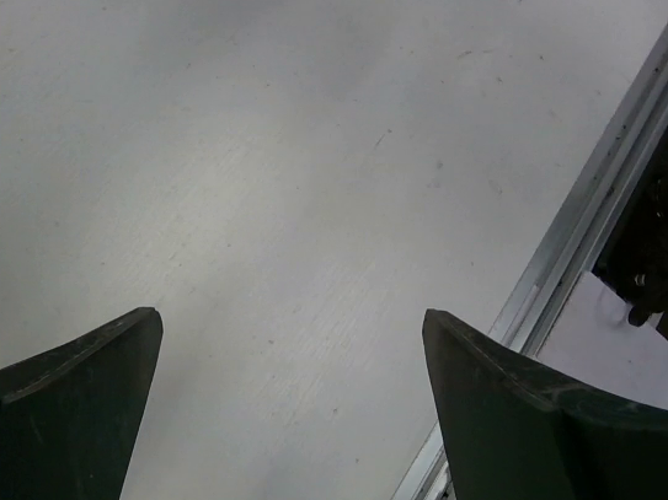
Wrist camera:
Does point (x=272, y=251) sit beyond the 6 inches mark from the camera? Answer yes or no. Yes
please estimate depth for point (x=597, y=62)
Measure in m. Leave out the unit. 0.456
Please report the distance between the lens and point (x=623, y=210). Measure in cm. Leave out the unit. 43.0
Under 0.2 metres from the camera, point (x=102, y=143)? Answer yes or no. No
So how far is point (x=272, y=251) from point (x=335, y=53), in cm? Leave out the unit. 16.4
